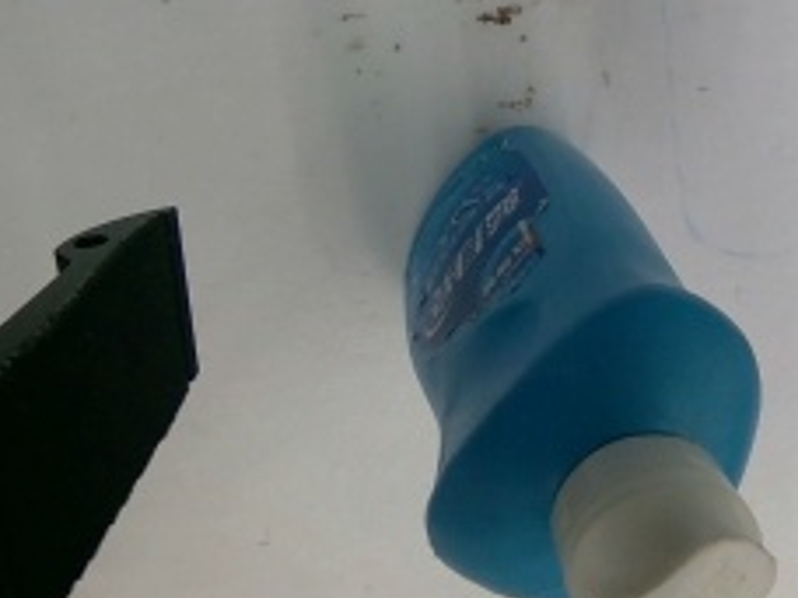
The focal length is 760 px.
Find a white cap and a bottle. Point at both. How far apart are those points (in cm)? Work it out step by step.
White cap: at (656, 522), depth ≈ 11.6 cm
Bottle: at (589, 375), depth ≈ 14.2 cm
Offset across the image ≈ 1.7 cm
Depth offset = 14.2 − 11.6 = 2.6 cm
Straight-line distance = √(offset across the image² + depth offset²) = √(1.7² + 2.6²) = 3.1 cm
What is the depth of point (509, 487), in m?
0.14
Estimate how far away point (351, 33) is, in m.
0.28
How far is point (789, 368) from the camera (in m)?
0.34
